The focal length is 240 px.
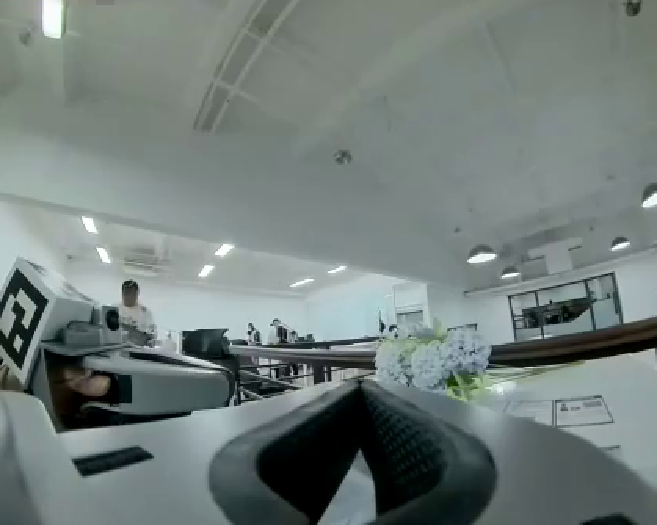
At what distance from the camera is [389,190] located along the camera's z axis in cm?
364.2

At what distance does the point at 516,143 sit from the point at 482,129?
660mm

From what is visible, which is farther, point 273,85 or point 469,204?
point 469,204

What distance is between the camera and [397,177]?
3.366m

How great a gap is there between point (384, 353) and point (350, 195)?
340.5cm

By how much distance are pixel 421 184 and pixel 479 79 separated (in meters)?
1.758

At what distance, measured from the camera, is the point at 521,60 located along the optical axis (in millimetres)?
1508

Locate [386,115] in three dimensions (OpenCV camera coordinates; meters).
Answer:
(0.636, -1.752, 2.464)

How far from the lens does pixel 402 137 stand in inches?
106.85

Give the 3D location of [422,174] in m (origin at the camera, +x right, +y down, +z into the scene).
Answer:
(1.391, -1.342, 3.251)

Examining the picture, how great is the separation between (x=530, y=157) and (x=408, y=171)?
6.446 ft

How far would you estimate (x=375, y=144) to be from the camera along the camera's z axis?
2.871 metres

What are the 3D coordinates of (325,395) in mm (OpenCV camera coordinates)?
(-3, 55, 91)

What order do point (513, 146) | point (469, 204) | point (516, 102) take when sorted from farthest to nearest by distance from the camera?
1. point (469, 204)
2. point (513, 146)
3. point (516, 102)

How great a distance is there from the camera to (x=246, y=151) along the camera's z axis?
2692 millimetres

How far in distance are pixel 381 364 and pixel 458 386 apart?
8.4 cm

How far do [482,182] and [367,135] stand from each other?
6.818ft

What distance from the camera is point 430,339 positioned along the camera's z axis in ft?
0.687

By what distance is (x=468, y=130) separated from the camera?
8.147 ft

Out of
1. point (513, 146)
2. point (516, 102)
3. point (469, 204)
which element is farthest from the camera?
point (469, 204)

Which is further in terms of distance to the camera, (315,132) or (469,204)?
(469,204)

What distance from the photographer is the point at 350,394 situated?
9.6 cm

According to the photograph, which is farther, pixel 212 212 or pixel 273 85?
pixel 212 212
